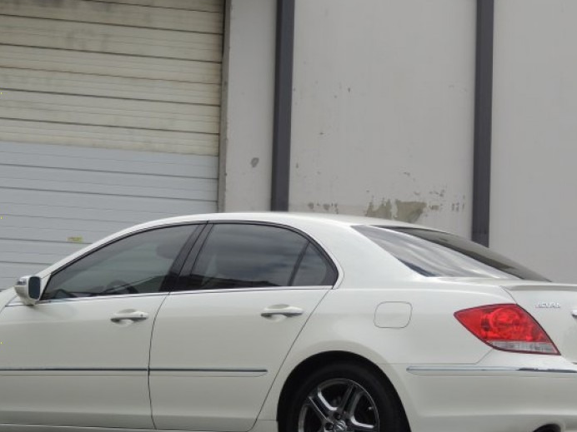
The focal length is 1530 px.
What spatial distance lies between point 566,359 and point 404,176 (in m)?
8.30

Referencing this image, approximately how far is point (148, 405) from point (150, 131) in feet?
23.7

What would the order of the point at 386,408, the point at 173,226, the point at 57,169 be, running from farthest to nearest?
1. the point at 57,169
2. the point at 173,226
3. the point at 386,408

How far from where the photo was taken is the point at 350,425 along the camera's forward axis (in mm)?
7327

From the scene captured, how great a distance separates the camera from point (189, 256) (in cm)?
829

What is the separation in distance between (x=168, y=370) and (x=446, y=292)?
5.32ft

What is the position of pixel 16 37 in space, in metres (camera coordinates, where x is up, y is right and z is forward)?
(1.72, -2.62, 14.73)

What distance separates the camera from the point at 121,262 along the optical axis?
8.57m

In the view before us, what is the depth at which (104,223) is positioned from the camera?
48.7 ft

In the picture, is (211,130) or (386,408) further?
(211,130)

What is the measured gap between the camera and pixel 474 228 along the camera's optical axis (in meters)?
15.5

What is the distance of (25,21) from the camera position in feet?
48.5

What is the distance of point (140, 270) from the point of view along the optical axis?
844 centimetres

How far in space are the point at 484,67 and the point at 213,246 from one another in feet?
25.8

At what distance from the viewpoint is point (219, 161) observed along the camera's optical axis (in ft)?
49.6

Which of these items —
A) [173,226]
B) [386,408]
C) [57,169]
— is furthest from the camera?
[57,169]

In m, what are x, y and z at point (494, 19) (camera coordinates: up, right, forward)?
(1.99, 2.08, 15.63)

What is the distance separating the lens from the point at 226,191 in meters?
14.9

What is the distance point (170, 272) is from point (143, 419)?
81 centimetres

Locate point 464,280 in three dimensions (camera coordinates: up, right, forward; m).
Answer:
(-0.31, 0.85, 7.41)

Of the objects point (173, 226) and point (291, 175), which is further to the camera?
point (291, 175)

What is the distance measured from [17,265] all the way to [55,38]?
7.30 feet

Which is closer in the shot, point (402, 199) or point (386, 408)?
point (386, 408)
